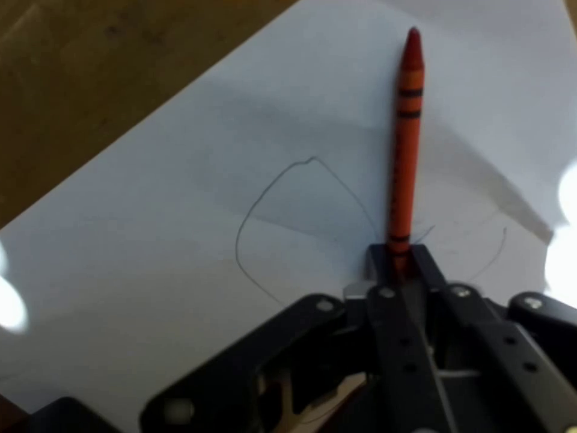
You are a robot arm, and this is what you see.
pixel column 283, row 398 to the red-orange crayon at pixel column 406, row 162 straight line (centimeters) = 9
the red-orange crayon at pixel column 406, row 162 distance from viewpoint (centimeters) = 15
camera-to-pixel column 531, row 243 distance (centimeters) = 16
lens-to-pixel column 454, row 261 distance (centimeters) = 17
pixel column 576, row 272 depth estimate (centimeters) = 17
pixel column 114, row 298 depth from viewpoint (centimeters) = 19
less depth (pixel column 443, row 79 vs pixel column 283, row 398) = pixel column 283, row 398
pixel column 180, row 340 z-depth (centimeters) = 20
